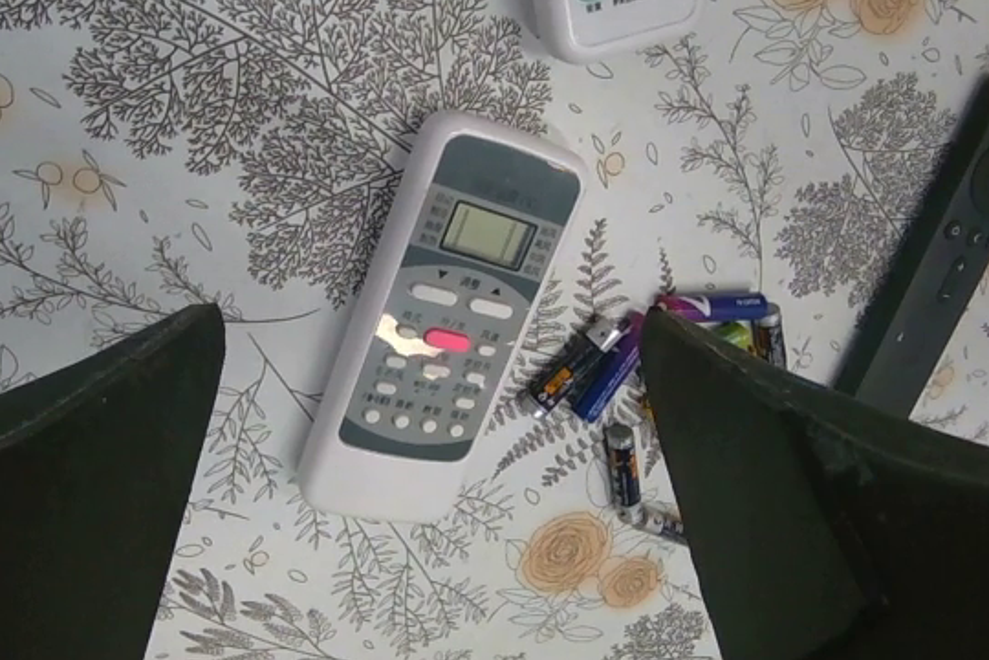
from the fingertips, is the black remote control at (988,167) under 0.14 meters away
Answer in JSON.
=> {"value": false}
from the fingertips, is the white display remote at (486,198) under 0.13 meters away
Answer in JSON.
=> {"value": true}
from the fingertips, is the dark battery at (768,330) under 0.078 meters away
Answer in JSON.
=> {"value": false}
